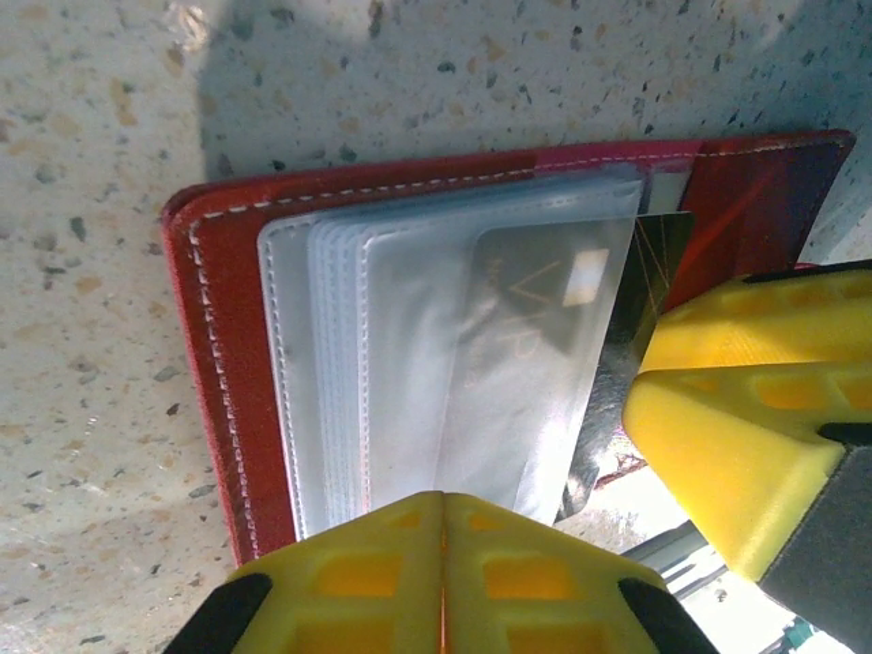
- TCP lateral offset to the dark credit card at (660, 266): 4.5 centimetres to the right
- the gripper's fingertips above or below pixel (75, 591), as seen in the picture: above
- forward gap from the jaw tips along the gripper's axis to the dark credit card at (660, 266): 3.7 centimetres
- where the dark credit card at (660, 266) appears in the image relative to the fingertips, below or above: above
